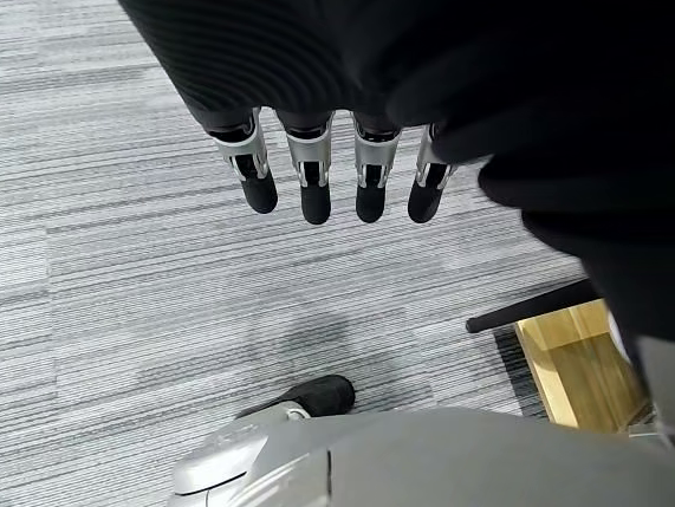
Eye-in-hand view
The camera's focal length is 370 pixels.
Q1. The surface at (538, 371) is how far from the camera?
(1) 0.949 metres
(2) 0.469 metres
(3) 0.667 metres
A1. 2

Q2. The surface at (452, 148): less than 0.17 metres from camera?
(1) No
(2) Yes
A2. 2

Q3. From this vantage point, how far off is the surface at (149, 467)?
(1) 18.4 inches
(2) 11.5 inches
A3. 1

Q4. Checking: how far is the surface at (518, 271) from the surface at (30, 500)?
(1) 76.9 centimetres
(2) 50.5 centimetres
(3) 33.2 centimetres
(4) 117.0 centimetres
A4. 1

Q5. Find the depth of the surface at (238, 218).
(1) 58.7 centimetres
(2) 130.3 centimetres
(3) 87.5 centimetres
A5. 1

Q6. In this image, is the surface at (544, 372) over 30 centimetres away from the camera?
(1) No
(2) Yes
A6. 2

